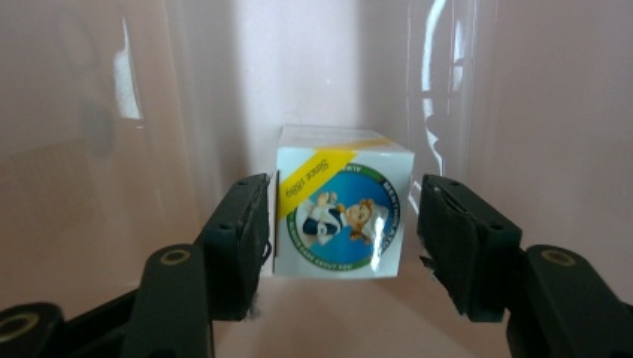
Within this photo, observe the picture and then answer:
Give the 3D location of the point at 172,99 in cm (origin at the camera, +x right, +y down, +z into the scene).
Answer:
(-6.8, -3.8, 15.4)

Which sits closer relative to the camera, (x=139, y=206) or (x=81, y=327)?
(x=81, y=327)

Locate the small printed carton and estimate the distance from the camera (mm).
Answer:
(339,214), 127 mm

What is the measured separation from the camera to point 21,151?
0.157m

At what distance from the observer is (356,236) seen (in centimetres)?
12.9

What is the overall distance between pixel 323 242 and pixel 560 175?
0.141m

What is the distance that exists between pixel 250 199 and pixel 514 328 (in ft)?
0.220

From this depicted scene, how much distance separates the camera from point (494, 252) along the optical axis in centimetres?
7.0

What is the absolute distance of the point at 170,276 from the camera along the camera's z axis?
2.41 inches

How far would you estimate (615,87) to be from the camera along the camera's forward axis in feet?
0.538

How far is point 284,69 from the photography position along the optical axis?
153mm

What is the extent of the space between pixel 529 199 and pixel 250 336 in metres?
0.179

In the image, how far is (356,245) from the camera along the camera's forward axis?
5.13 inches

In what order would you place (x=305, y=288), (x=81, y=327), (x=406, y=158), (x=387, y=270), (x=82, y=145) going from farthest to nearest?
(x=305, y=288), (x=82, y=145), (x=387, y=270), (x=406, y=158), (x=81, y=327)

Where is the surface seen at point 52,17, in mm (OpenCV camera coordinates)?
(-116, -71, 142)

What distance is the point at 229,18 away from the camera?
14.6 cm

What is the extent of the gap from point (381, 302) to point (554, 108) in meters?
0.141

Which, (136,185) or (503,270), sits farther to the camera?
(136,185)
